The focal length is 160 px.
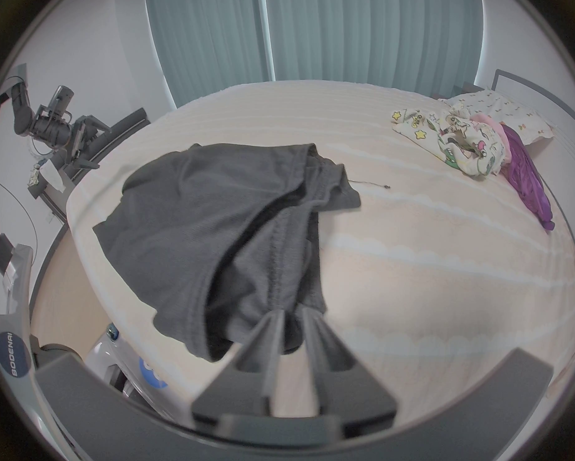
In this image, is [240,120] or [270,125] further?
[240,120]

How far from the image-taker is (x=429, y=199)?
0.503ft

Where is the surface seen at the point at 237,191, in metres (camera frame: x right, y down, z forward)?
(-0.044, -0.034, 0.135)

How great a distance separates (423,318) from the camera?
0.290 ft

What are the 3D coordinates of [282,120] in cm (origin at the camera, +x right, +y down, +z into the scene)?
(-1.1, -24.9, 32.3)

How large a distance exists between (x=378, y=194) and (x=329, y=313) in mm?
137

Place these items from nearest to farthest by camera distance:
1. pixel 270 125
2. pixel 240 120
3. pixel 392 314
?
pixel 392 314 < pixel 270 125 < pixel 240 120

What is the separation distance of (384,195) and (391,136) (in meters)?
0.189

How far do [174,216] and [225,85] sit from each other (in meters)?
2.034

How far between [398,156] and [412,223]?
13.6cm

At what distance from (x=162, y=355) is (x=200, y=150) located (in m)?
0.199

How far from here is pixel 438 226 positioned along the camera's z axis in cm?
13.2

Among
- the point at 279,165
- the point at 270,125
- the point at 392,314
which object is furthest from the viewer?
the point at 270,125

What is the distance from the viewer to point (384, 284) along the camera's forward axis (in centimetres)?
10.9

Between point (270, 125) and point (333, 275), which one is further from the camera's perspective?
point (270, 125)

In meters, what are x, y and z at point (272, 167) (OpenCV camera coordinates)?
(-0.015, -0.064, 0.157)

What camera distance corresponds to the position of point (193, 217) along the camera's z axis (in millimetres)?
124

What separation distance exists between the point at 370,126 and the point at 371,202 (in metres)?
0.236

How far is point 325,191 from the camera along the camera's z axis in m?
0.138

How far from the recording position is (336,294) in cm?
10.9

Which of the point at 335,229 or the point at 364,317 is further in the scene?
the point at 335,229

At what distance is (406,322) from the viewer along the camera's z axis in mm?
90

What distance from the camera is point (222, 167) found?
149 mm
